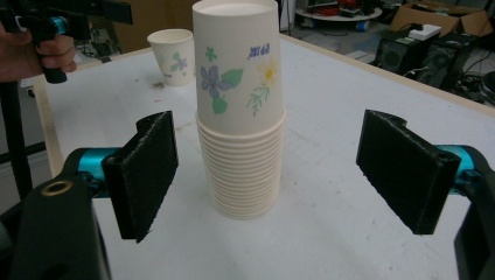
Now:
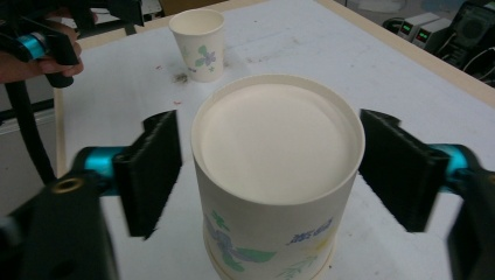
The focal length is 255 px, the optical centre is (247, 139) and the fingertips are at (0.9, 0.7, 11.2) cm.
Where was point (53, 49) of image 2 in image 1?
[72, 28]
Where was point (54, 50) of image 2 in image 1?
[72, 29]
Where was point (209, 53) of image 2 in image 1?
[182, 59]
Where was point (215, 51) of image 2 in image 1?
[186, 58]
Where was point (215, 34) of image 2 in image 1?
[186, 43]
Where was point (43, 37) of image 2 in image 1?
[66, 20]
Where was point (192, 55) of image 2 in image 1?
[167, 61]
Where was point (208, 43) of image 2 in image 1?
[181, 50]
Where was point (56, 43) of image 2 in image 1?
[76, 23]
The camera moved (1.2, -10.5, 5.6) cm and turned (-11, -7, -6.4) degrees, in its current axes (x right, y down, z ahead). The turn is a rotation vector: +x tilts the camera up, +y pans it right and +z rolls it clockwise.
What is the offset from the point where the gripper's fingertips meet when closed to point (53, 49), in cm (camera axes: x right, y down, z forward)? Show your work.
Match in image 1: (72, 28)
Lens distortion: small
Without the rotation = (72, 28) rotated by (11, 7, 6.4) degrees = (114, -44)
Disparity in y = -44 - 49 = -93 px
Pixels from centre = -44 - 139 = -183 px
Depth = (focal length * move down - pixels from centre * move ahead) / disparity = (255 * (-10.5) - (-183) * 5.6) / (-93) = (-2677.5 - (-1024.8)) / (-93) = -1652.7 / (-93) = 17.8 cm
Right of the camera ≈ -13.7 cm
Down from the camera ≈ -6.4 cm
From the fingertips = (right, down, depth) - fingertips = (-13.7, -6.4, 17.8) - (0.9, 0.7, 11.2) = (-14.6, -7.1, 6.6) cm
Would the fingertips close on that exact spot? no
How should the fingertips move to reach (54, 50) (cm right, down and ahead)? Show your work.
Match in image 1: (72, 29)
Lens distortion: small
Without the rotation = (72, 29) rotated by (11, 7, 6.4) degrees = (114, -43)
Disparity in y = -43 - 50 = -93 px
Pixels from centre = -43 - 139 = -182 px
Depth = (focal length * move down - pixels from centre * move ahead) / disparity = (255 * (-10.5) - (-182) * 5.6) / (-93) = (-2677.5 - (-1019.2)) / (-93) = -1658.3 / (-93) = 17.8 cm
Right of the camera ≈ -13.7 cm
Down from the camera ≈ -6.3 cm
From the fingertips = (right, down, depth) - fingertips = (-13.7, -6.3, 17.8) - (0.9, 0.7, 11.2) = (-14.6, -7.0, 6.6) cm
Would the fingertips close on that exact spot? no
